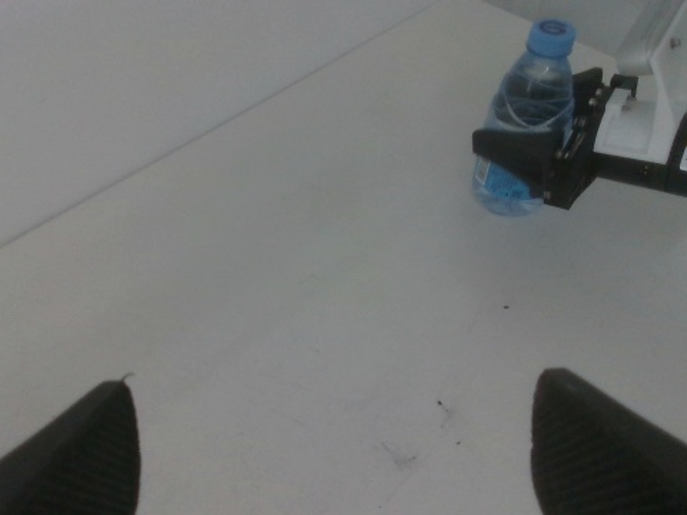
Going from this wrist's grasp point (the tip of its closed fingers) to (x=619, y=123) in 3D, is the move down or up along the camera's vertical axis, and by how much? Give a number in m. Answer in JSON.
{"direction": "up", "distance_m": 0.121}

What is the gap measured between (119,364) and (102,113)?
22.5cm

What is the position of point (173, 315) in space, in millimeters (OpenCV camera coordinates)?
(-137, 47, 518)

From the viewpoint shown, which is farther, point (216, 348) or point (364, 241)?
point (364, 241)

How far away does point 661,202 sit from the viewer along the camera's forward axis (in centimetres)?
59.8

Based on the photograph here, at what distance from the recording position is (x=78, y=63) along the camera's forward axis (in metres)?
0.52

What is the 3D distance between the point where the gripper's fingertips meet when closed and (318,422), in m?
0.35

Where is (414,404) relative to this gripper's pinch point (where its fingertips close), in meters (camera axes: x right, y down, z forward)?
(0.051, 0.076, 0.345)

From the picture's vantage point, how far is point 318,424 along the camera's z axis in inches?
17.89

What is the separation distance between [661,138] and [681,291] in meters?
0.15

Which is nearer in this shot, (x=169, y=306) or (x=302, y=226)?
(x=169, y=306)

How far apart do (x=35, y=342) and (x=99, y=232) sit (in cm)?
12.2

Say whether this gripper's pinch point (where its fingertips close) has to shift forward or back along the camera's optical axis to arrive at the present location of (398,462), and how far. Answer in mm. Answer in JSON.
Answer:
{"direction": "forward", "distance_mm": 317}

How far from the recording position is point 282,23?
656mm

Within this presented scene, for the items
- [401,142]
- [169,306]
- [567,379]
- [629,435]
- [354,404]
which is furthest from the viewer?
[401,142]

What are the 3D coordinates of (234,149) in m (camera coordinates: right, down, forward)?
(-0.112, -0.110, 0.656)

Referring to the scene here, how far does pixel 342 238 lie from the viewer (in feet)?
1.88

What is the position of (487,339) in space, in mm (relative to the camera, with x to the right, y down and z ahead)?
(110, 63, 500)

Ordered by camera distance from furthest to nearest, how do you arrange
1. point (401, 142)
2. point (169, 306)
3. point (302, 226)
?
point (401, 142), point (302, 226), point (169, 306)

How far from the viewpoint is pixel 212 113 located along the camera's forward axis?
65.8cm

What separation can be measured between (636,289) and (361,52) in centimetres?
41.8

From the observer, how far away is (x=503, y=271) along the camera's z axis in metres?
0.54

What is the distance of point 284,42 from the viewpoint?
672 mm

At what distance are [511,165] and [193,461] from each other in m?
0.32

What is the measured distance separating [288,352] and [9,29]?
314mm

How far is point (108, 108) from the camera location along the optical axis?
56.4 centimetres

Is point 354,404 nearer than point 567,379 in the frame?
No
